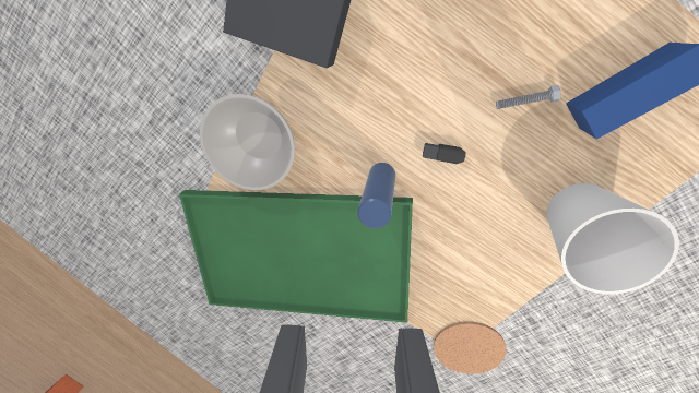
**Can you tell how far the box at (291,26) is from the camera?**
29.3 cm

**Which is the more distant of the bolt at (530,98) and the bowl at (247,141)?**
the bowl

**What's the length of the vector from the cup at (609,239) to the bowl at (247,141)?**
37.4 cm

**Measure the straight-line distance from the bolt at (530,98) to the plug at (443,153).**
8.6 cm

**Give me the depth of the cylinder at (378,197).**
29.0 cm

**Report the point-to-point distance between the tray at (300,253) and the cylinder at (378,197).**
17.7 cm

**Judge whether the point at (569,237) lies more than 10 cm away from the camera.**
yep

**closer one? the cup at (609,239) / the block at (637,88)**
the block

